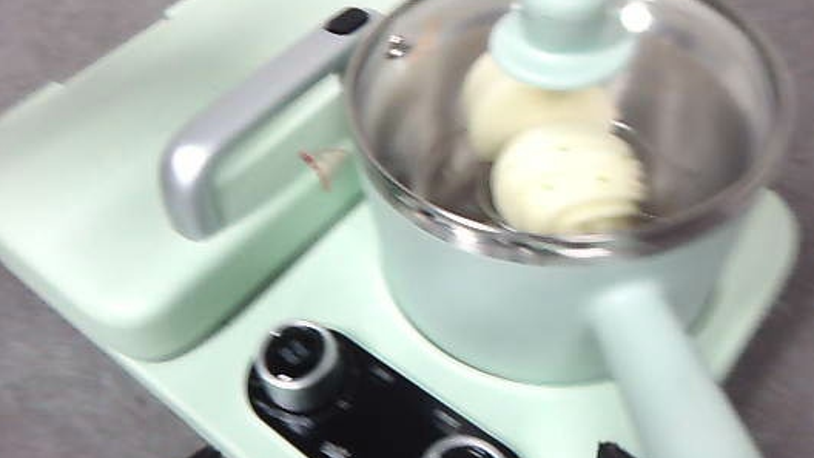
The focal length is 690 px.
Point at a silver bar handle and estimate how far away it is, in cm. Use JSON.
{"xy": [219, 127], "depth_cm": 28.5}
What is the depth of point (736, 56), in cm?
26.7
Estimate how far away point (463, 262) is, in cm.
23.6
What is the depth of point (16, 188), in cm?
32.9
